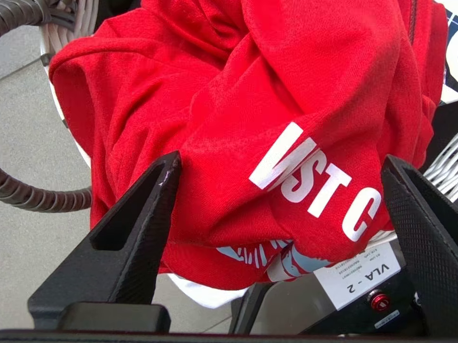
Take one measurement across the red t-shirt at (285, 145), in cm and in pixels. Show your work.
True size ≈ 20.7 cm
Edges: (79, 145), (428, 145)
Size in the image = 428 − 79 = 349 px
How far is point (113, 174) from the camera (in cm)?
16.0
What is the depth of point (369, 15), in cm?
11.9
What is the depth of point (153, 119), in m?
0.15
